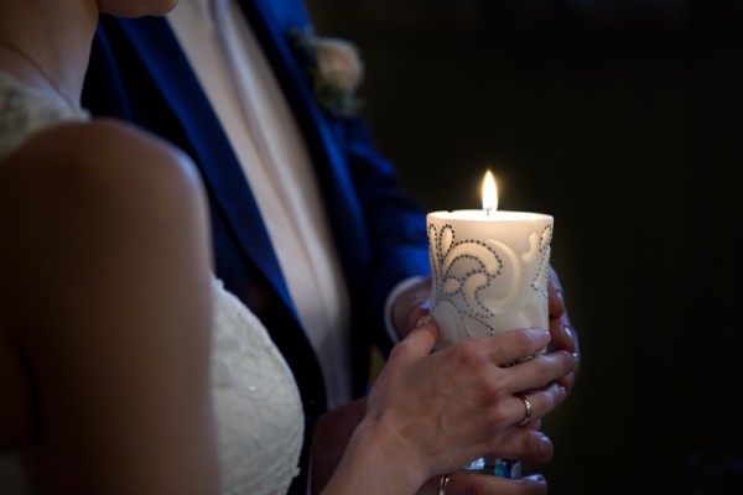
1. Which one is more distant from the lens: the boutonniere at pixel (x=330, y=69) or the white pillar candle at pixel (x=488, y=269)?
The boutonniere lies farther out.
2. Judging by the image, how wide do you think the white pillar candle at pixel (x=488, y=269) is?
I'd say 70 millimetres.
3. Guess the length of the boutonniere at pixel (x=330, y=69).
I'd say 87 millimetres.
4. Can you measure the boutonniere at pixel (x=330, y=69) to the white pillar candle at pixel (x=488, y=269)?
453 millimetres or so.
